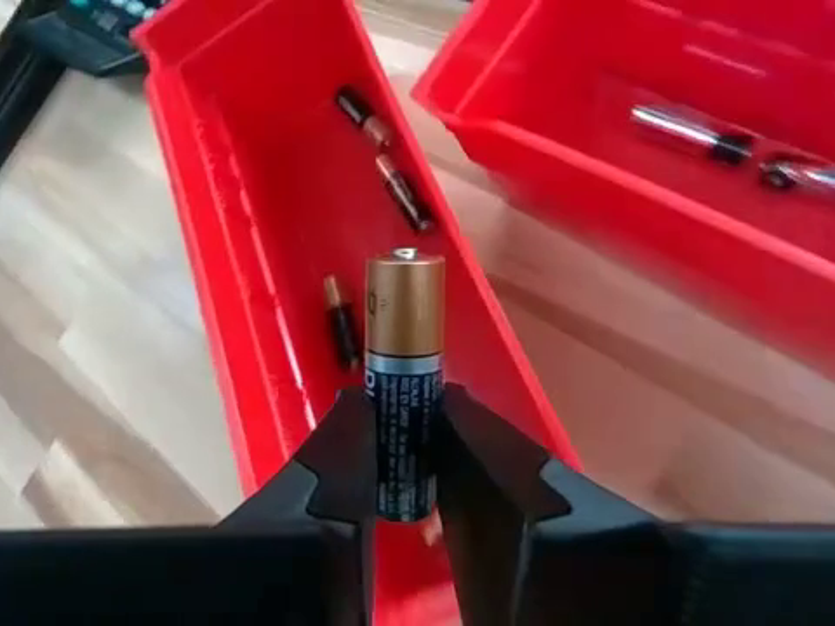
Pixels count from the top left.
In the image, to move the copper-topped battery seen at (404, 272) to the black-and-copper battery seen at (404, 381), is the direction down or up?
Down
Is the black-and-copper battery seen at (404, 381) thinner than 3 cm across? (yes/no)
Yes
